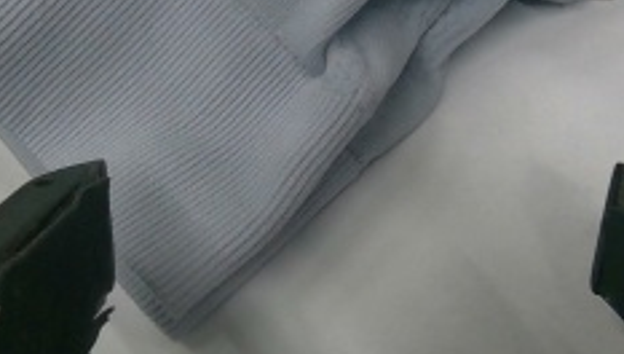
- For the log: distance between the surface at (124, 130) and the surface at (30, 349) in m? Digits only.
= 0.073
- For the log: distance between the surface at (346, 269) and the surface at (381, 119) in m? Digits only.
= 0.039
- For the log: distance between the surface at (293, 215) and the surface at (178, 189) in m? Digits only.
= 0.027
